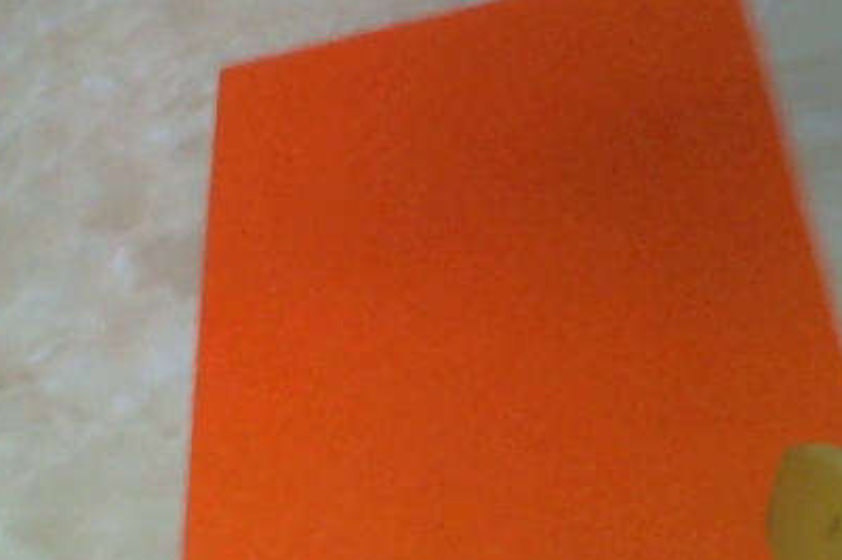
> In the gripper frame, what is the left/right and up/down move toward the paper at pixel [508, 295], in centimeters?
Move the gripper 4.5 centimeters to the right and 7.1 centimeters down.
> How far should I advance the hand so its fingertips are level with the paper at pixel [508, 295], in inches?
5.7 inches.
